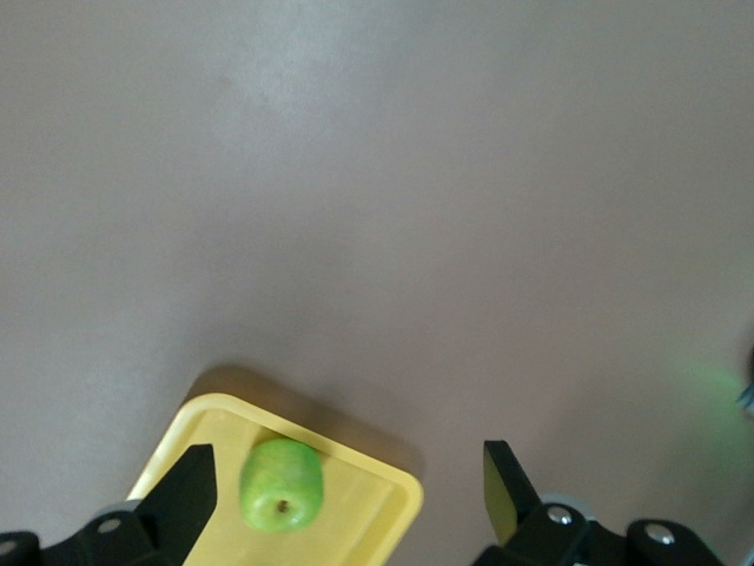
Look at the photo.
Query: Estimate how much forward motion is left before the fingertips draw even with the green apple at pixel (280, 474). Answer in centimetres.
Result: 21.9 centimeters
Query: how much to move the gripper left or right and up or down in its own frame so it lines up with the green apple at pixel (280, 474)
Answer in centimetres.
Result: 7.3 centimeters left / 13.2 centimeters down
